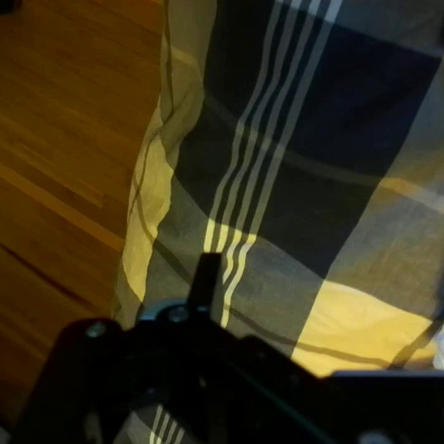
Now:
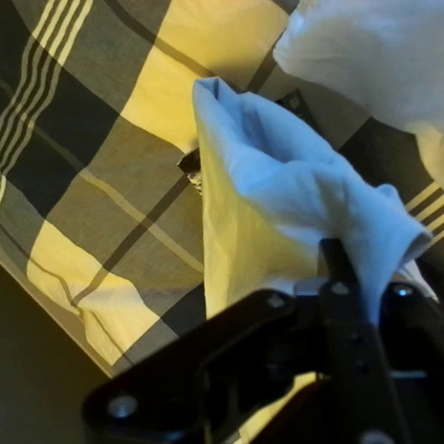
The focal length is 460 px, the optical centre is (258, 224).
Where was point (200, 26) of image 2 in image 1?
[332, 335]
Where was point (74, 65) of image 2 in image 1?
hidden
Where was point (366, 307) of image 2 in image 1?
on the gripper
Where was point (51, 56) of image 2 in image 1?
hidden
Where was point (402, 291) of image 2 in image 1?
on the gripper
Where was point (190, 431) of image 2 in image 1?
on the gripper
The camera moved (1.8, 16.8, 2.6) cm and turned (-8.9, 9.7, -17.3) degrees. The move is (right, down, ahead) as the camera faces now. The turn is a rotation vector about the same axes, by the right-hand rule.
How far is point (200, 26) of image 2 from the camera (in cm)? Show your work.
Match in image 1: (332, 335)
Lens distortion: small
Without the rotation = (332, 335) rotated by (8.9, -9.7, 17.3) degrees = (229, 267)
Shift in y = 267 − 26 = 241 px
Pixels from centre = 267 − 224 = 43 px
Depth = (focal length × move down − pixels from centre × move ahead) ÷ shift = (460 × 16.8 − 43 × 2.6) ÷ 241 = (7728 − 111.8) ÷ 241 = 7616.2 ÷ 241 = 31.6 cm
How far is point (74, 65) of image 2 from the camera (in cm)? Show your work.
Match in image 1: hidden, so can't triangulate
Estimated depth ≈ 38.1 cm
